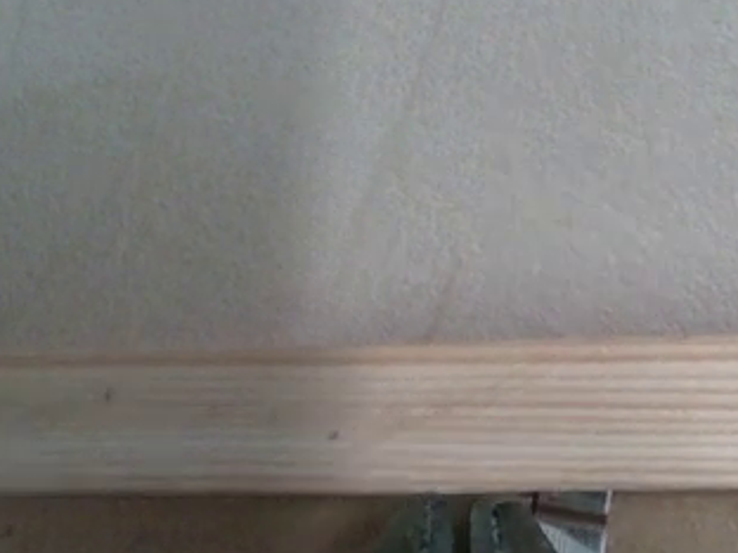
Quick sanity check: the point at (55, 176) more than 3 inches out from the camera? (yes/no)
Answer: yes
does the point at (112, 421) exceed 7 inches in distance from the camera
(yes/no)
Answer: no
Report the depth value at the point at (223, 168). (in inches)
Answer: 5.0 inches
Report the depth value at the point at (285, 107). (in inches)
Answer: 5.1 inches
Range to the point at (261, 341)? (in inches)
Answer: 4.8 inches
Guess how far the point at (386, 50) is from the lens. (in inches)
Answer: 5.0 inches
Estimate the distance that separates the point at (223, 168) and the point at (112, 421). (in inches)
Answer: 1.4 inches
